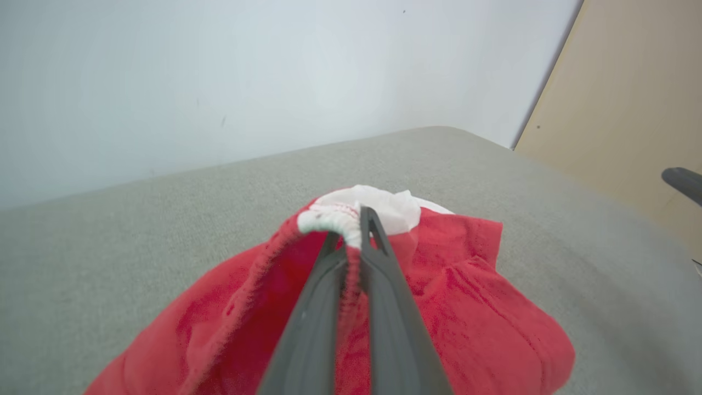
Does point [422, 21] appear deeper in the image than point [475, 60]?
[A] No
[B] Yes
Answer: A
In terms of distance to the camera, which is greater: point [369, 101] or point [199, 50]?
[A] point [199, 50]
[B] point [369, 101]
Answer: B
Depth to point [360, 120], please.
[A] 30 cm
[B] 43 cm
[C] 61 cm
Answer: C
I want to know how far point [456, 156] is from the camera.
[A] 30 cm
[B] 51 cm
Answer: B
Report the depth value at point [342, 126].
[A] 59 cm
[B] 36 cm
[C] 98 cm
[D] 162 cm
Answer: A
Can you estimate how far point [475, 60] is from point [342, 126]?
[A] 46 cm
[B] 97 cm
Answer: A
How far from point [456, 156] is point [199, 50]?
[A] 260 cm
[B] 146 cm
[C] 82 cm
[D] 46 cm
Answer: D
